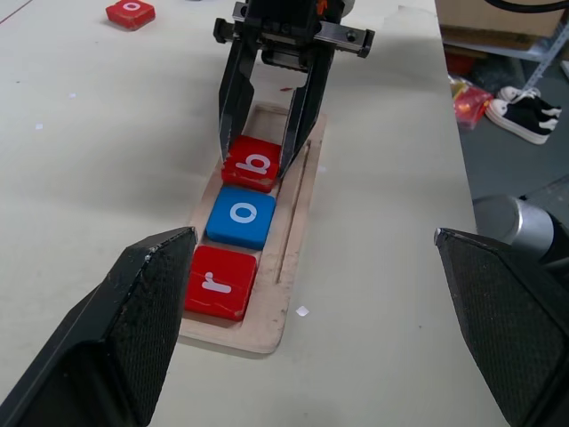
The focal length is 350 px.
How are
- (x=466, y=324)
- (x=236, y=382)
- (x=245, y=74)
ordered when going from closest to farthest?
(x=466, y=324)
(x=236, y=382)
(x=245, y=74)

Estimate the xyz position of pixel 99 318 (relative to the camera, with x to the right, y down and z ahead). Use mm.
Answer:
(-31, 18, 60)

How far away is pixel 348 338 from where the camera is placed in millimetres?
159

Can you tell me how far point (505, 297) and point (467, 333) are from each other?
0.064ft

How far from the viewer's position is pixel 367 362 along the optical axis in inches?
6.04

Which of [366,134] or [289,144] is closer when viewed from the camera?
[289,144]

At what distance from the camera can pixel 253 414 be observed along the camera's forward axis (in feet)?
0.451

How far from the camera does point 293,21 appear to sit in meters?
0.176

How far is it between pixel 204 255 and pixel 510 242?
0.291 meters

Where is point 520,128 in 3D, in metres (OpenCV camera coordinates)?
(0.849, -0.311, 1.223)

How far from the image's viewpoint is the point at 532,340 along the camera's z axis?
0.064 metres

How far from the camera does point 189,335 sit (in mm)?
153

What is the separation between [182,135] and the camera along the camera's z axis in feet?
0.753

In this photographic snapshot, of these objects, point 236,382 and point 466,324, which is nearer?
point 466,324

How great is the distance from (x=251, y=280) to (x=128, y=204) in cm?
8.6

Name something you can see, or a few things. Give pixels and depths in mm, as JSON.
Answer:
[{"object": "wooden tray", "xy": [293, 222], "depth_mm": 190}]

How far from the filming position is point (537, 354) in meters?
0.063

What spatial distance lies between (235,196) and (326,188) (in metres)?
0.057
